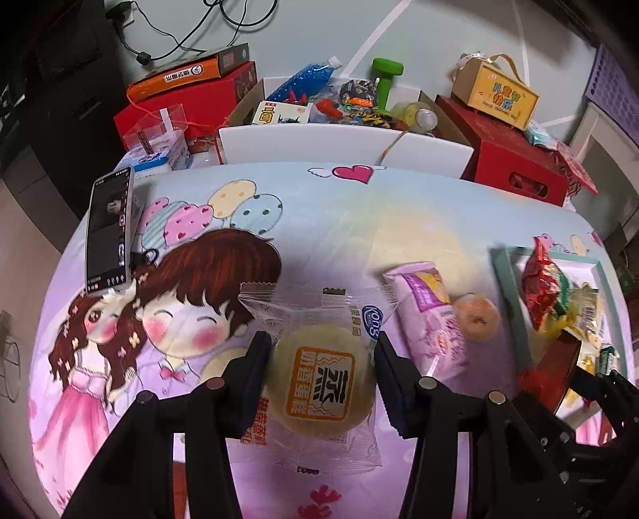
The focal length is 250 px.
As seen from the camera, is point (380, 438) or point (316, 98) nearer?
point (380, 438)

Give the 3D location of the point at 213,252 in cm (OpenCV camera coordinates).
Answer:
(-10.7, -2.3, 23.5)

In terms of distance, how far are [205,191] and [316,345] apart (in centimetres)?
27.4

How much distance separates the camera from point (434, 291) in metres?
0.180

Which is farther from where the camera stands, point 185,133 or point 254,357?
point 185,133

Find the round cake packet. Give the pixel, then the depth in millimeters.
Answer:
[320,379], 87 millimeters

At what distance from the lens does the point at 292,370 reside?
8.8 centimetres

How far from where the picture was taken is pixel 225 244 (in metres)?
0.239

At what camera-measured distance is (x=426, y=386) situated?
72 mm

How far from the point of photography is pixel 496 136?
34.5cm

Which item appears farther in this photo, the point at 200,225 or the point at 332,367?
the point at 200,225

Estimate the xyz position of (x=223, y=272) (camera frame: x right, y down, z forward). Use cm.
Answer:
(-9.1, -0.2, 22.3)

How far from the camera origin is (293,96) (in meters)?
0.405

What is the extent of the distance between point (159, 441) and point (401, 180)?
1.137 ft

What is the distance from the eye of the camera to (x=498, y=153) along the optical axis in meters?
0.328

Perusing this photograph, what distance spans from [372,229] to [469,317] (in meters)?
0.134

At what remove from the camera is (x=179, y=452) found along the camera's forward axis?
139 millimetres

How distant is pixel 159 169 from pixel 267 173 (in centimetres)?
22.2
